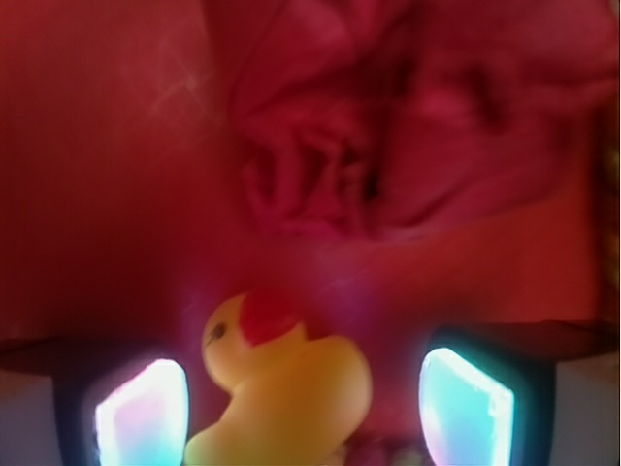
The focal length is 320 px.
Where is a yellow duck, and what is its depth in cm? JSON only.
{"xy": [298, 388], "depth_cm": 4.6}
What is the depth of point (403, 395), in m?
0.077
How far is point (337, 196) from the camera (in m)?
0.041
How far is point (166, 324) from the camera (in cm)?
6.2
